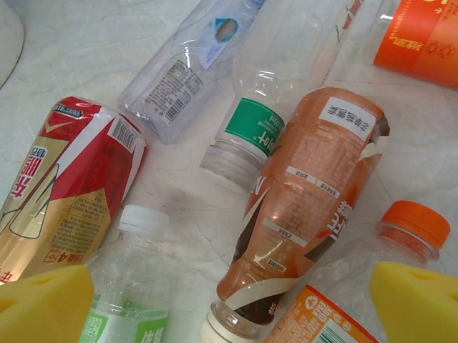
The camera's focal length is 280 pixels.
is the white-capped bottle at (135, 285) down or up from the brown-label bottle at (308, 207) in the photo? one word answer

down

Which sideways direction is toward the brown-label bottle at (308, 207) for the gripper, left or right?

right

Is the red-and-gold bottle at (64, 186) placed to the right of the hand?

no

The white-capped bottle at (135, 285) won't move. To reach it, does the orange-capped bottle at (404, 232) go up or down in the image?

down

